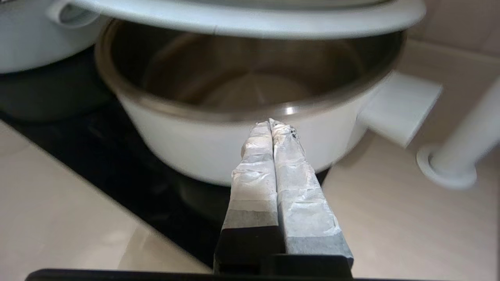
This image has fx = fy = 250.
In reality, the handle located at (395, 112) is 4.3 centimetres wide.
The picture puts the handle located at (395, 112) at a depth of 21.1 centimetres.
